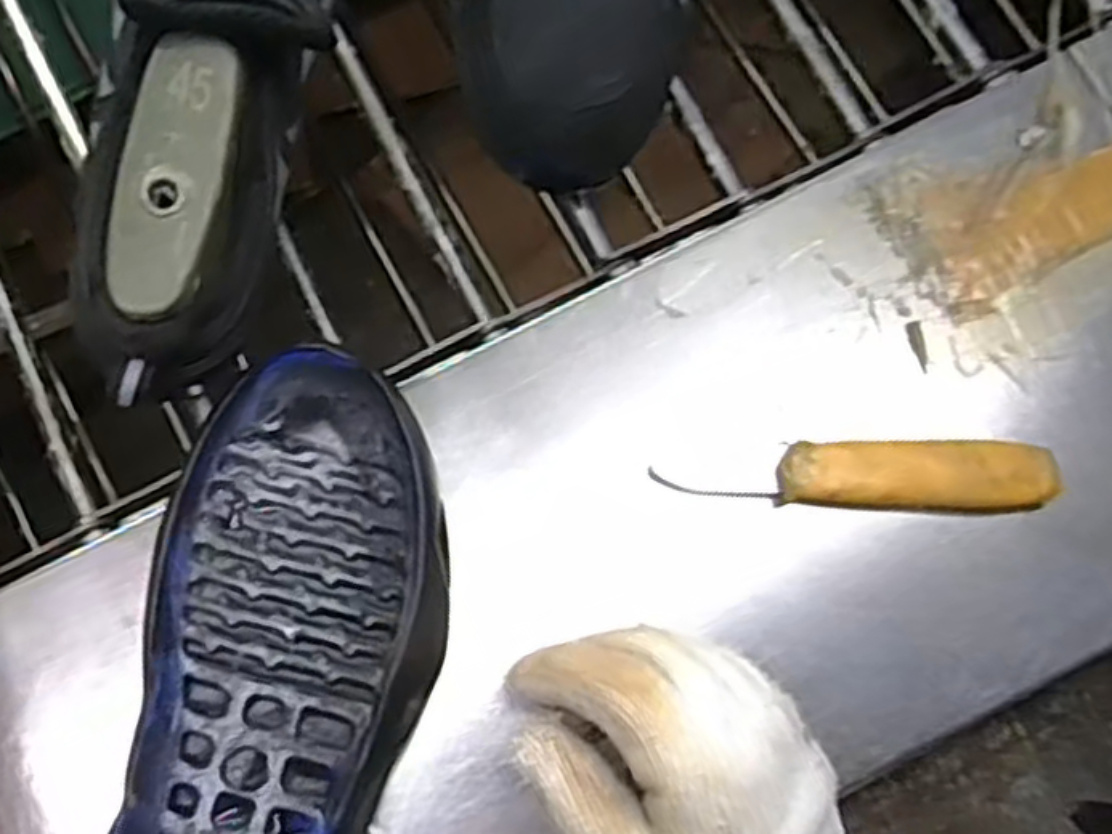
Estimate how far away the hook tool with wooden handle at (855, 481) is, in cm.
43.0
